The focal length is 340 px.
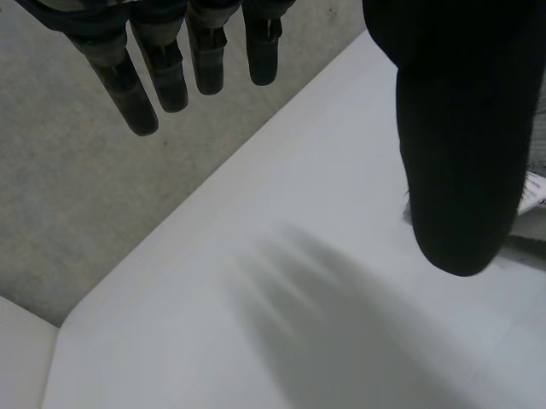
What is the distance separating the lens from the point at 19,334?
486 mm

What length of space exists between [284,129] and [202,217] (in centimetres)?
20.5

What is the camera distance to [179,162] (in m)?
0.612

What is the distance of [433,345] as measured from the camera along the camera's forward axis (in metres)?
0.188

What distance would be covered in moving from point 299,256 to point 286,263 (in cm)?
1.5

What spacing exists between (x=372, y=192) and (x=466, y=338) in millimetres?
153

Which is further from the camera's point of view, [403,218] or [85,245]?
[85,245]

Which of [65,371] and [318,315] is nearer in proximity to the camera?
[318,315]

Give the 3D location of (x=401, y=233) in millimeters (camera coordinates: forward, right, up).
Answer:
(254, 97, -20)

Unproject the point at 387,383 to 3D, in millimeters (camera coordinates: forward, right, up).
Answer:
(189, 65, -100)

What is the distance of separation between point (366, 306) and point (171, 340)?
214 millimetres

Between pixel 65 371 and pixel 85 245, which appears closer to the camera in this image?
pixel 65 371

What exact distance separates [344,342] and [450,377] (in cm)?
6.7

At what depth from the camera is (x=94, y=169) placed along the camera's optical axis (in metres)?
0.555

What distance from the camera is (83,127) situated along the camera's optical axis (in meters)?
0.533

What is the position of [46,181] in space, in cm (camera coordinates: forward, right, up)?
(53.0, -36.3, 4.2)

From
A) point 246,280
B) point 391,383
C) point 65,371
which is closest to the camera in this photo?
point 391,383

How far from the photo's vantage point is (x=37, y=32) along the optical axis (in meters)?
0.479

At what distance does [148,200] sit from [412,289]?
0.504 m

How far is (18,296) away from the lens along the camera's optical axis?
1.815ft

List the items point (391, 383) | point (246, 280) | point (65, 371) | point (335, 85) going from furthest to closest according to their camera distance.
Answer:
1. point (335, 85)
2. point (65, 371)
3. point (246, 280)
4. point (391, 383)

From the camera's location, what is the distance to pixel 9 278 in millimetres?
542

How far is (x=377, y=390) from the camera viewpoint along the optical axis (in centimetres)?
19.0
